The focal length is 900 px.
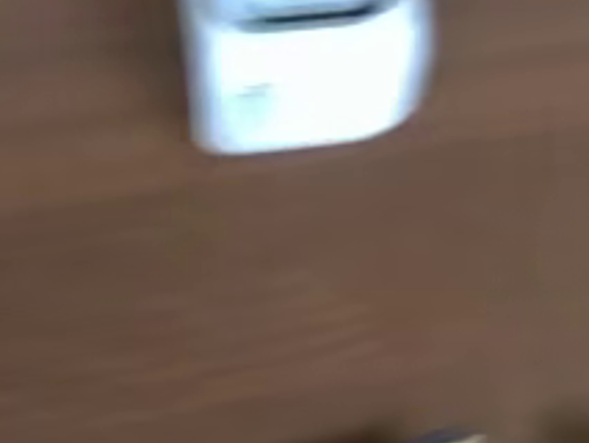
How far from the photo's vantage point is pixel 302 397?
0.386 meters

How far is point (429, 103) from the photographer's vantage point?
446 millimetres

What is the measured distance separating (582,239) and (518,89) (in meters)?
0.082

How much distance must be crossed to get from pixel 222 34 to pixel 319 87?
0.046 meters

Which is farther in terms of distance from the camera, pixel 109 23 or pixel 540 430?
pixel 109 23

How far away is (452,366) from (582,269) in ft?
0.263

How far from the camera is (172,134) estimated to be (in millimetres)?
429

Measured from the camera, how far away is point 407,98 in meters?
0.413

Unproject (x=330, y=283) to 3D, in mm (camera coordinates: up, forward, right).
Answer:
(-29, 407, 16)

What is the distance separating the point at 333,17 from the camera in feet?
1.252

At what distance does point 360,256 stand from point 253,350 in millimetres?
66

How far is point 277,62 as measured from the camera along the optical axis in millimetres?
380

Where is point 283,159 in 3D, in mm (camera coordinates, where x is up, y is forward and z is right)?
(28, 429, -5)

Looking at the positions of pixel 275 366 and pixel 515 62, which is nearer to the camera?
pixel 275 366

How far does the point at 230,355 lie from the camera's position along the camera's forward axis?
39.0cm

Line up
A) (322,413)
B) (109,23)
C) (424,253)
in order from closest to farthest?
(322,413) → (424,253) → (109,23)

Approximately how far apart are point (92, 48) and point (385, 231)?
0.165 metres

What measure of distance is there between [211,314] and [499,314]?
5.14 inches

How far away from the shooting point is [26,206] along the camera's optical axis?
0.410 meters

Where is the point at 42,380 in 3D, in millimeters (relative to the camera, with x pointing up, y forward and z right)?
(-68, 380, -107)

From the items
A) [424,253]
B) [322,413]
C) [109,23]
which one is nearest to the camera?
[322,413]

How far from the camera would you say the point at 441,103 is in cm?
44.7
